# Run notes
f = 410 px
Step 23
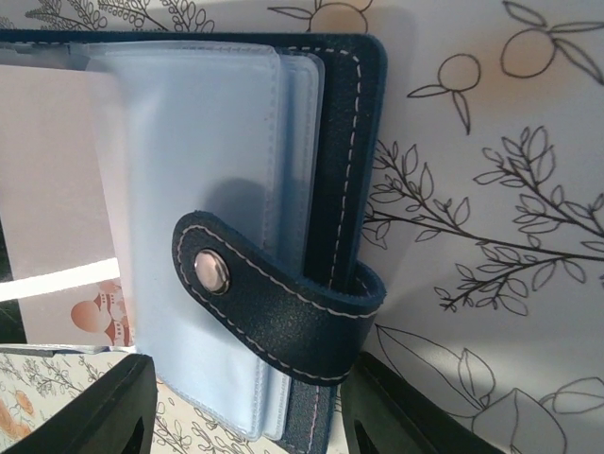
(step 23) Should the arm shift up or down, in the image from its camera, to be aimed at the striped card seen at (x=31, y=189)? To line up on the striped card seen at (x=31, y=189), the camera view shows the gripper should go up.
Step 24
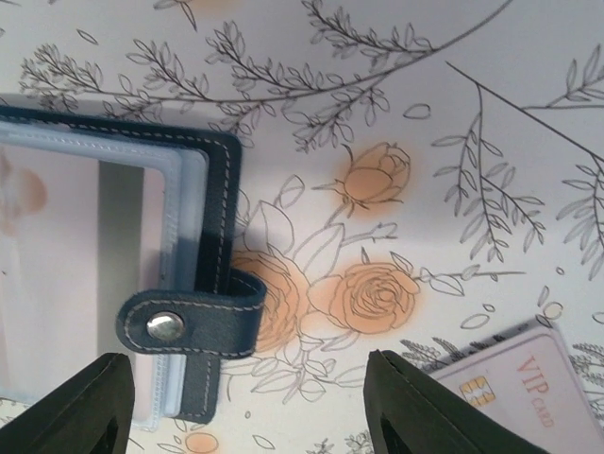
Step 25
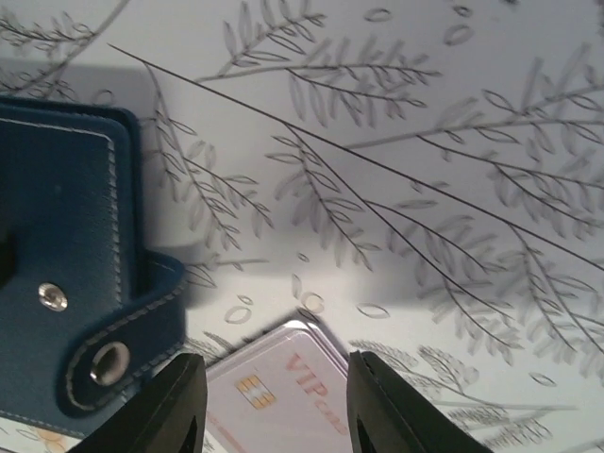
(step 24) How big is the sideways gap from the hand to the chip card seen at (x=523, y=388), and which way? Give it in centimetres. Lining my fingers up with the chip card seen at (x=523, y=388) takes a sideways move of 9.0 cm to the right.
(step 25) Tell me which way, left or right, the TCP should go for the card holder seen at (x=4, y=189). The side of the gripper that the card holder seen at (x=4, y=189) is on is the left.
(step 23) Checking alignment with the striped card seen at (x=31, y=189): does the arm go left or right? Aligning the TCP with the striped card seen at (x=31, y=189) requires a shift to the left.
